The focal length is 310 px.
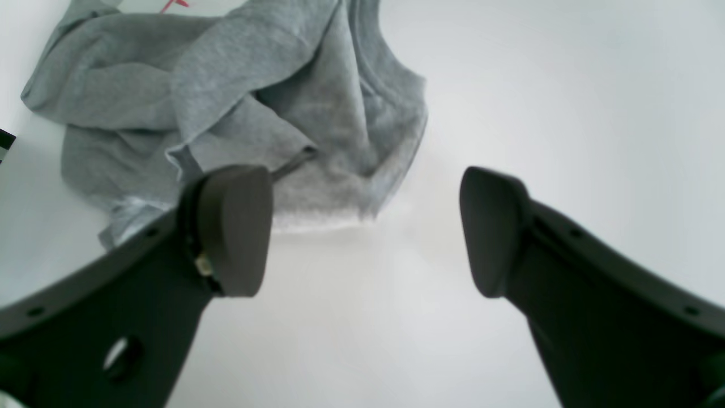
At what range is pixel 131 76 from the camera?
344 millimetres

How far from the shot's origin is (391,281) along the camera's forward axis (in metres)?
0.196

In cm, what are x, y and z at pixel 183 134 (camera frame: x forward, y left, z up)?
(25.2, 14.6, 5.7)

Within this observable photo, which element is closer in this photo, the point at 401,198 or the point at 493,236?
the point at 493,236

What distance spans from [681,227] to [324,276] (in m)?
0.201

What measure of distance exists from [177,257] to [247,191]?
2.4 centimetres

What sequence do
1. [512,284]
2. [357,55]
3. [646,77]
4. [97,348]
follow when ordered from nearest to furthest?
[97,348]
[512,284]
[646,77]
[357,55]

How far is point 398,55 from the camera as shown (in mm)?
252

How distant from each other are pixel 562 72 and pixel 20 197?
2.035 feet

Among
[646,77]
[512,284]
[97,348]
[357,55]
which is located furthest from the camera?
[357,55]

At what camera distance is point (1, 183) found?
17.20 inches

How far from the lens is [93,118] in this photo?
355 millimetres

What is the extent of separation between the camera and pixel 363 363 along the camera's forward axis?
184mm

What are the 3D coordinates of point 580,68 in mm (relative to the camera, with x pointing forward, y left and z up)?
(203, -143, 90)

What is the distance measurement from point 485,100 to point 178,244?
212 mm

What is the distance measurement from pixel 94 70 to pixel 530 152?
481 mm

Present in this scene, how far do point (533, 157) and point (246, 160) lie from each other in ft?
0.666

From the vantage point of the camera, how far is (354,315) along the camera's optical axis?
196 millimetres

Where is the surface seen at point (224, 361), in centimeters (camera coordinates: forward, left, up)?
(21.5, 9.6, -10.9)

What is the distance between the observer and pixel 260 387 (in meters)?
0.200

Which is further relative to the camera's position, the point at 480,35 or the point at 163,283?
the point at 480,35

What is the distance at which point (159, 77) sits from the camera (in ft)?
1.043

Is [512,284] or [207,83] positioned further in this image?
[207,83]
